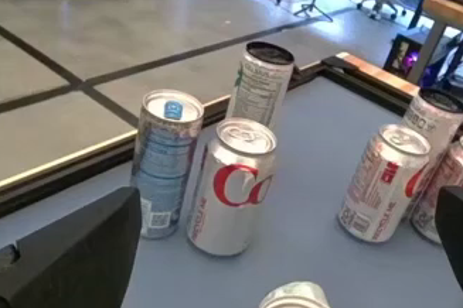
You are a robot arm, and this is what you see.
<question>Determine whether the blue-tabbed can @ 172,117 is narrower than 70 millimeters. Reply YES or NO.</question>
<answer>YES</answer>
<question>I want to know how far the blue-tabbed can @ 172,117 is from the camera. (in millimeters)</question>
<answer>Its depth is about 383 millimeters.</answer>
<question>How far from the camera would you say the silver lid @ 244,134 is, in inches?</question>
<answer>Depth: 16.0 inches.</answer>
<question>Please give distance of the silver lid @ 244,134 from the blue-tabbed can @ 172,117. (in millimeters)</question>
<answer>~66 millimeters</answer>
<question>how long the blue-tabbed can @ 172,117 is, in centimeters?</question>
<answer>It comes to about 14.4 centimeters.</answer>
